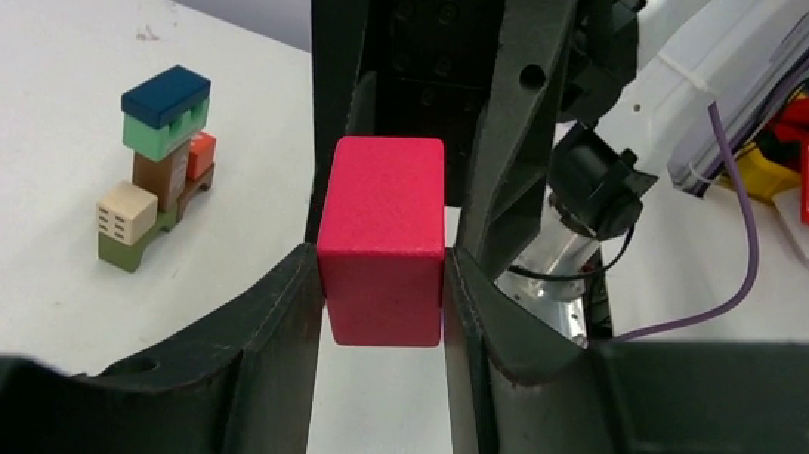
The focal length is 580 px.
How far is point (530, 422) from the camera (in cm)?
5.7
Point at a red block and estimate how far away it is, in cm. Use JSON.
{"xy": [380, 243], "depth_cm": 14.7}
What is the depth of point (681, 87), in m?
0.455
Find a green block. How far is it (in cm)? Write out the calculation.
Position in the image: (151, 142)
Edges: (123, 141), (204, 125)
Size in pixels = sqrt((204 - 123)^2 + (141 - 125)^2) = 83 px
Physical size: about 6.1 cm
Depth = focal length * physical size / size in pixels = 580 * 6.1 / 83 = 42.6 cm
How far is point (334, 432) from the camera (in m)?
0.404
